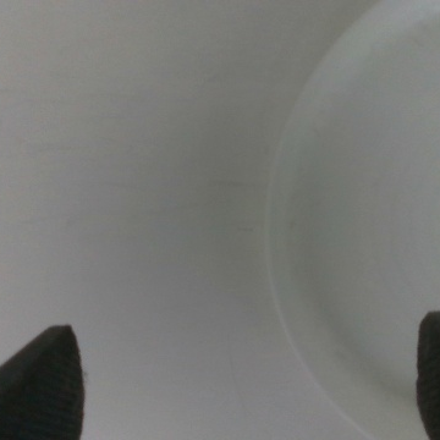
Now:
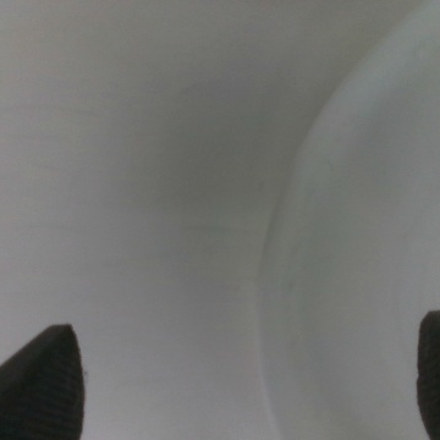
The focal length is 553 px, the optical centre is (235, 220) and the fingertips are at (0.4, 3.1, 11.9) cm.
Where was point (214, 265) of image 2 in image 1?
[233, 212]
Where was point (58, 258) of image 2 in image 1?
[117, 209]
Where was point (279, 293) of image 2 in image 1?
[283, 231]
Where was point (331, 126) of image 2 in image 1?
[314, 101]
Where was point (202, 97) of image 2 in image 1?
[222, 85]
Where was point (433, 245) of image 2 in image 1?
[397, 192]
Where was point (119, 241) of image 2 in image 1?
[162, 195]
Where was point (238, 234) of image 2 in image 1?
[251, 187]
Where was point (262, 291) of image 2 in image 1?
[270, 231]
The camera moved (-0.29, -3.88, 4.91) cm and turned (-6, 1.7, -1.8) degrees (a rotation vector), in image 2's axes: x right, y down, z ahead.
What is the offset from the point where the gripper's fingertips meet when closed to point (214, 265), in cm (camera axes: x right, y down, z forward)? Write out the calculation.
Same point in image 1: (233, 212)
Lens distortion: small
Corrected for the turn = (233, 212) rotated by (6, -1.7, 1.8) degrees = (218, 153)
Disparity in y = 153 - 265 = -112 px
Pixels from centre = 153 - 220 = -67 px
Depth = (focal length * move down - pixels from centre * move ahead) / disparity = (553 * (-3.88) - (-67) * 4.91) / (-112) = (-2145.64 - (-328.97)) / (-112) = -1816.67 / (-112) = 16.2 cm
Right of the camera = (x - centre x) * depth / focal length = (214 - 235) * 16.2 / 553 = -0.6 cm
Down from the camera = (y - centre y) * depth / focal length = (265 - 220) * 16.2 / 553 = 1.3 cm
Offset = (right, down, depth) - fingertips = (-0.6, 1.3, 16.2) - (0.4, 3.1, 11.9) = (-1.0, -1.8, 4.3) cm
If I closed now, would that point be between the fingertips? no
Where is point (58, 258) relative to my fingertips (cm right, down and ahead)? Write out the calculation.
Same point in image 1: (117, 209)
Lens distortion: small
Corrected for the turn = (117, 209) rotated by (6, -1.7, 1.8) degrees = (100, 146)
Disparity in y = 146 - 258 = -112 px
Pixels from centre = 146 - 220 = -74 px
Depth = (focal length * move down - pixels from centre * move ahead) / disparity = (553 * (-3.88) - (-74) * 4.91) / (-112) = (-2145.64 - (-363.34)) / (-112) = -1782.3 / (-112) = 15.9 cm
Right of the camera = (x - centre x) * depth / focal length = (58 - 235) * 15.9 / 553 = -5.1 cm
Down from the camera = (y - centre y) * depth / focal length = (258 - 220) * 15.9 / 553 = 1.1 cm
Offset = (right, down, depth) - fingertips = (-5.1, 1.1, 15.9) - (0.4, 3.1, 11.9) = (-5.5, -2.0, 4.0) cm
If I closed now, would that point be between the fingertips? no
